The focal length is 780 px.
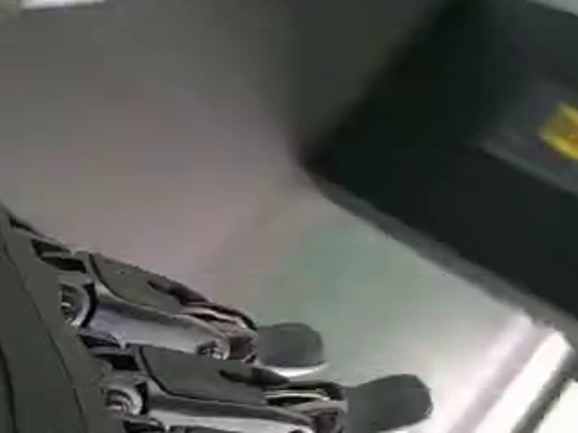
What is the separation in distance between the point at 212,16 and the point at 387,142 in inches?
4.14

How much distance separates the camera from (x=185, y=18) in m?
0.330

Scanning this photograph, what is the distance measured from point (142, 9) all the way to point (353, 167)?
0.127 metres

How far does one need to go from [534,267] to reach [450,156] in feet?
0.242

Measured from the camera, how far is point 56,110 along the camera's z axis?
1.025 ft

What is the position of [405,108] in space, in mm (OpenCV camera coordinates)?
(60, -55, 391)

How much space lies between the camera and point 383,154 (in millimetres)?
381

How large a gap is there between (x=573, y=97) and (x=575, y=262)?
87 millimetres

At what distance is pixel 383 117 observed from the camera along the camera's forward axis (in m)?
0.394

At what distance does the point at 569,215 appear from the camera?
32.1cm

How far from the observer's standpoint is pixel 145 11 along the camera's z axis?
1.043ft

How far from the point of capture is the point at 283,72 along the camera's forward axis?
0.376m

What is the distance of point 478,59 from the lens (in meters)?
0.387

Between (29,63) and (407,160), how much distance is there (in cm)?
17.1

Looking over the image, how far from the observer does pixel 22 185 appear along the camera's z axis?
12.46 inches

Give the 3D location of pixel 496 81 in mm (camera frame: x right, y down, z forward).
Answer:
(104, -67, 375)

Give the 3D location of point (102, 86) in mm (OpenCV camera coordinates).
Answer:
(-72, -51, 320)

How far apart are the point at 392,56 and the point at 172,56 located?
134 millimetres
